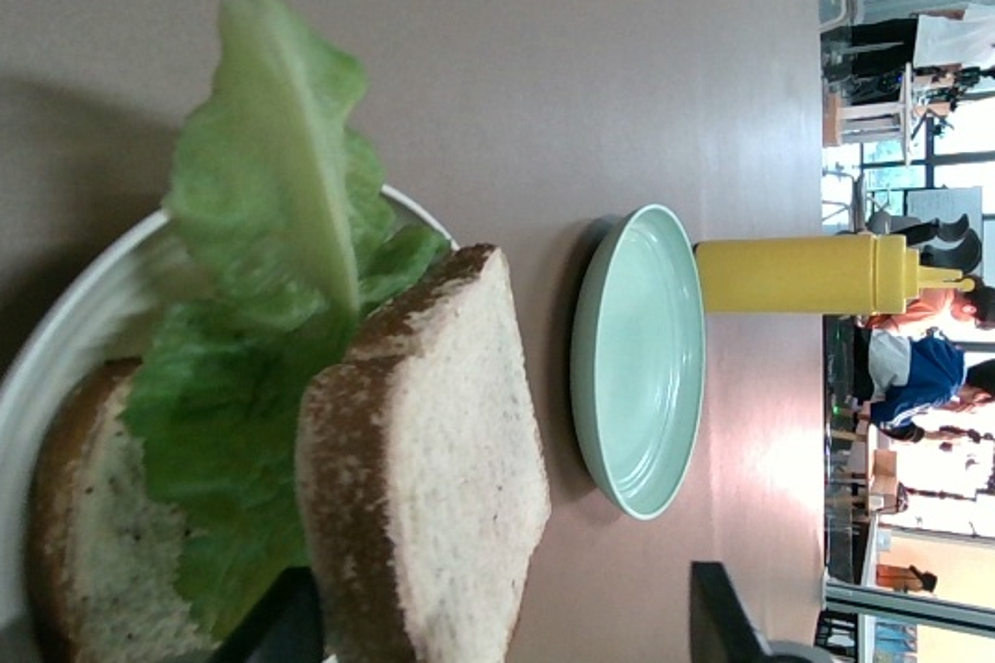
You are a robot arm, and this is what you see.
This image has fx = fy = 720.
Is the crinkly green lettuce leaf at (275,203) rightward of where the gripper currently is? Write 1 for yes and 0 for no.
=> 0
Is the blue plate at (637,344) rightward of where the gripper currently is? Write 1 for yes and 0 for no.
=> 1
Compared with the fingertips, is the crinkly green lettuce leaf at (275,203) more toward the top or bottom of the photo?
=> top
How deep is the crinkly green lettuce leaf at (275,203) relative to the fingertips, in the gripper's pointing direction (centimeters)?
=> 1.7
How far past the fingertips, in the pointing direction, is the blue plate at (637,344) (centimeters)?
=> 33.9
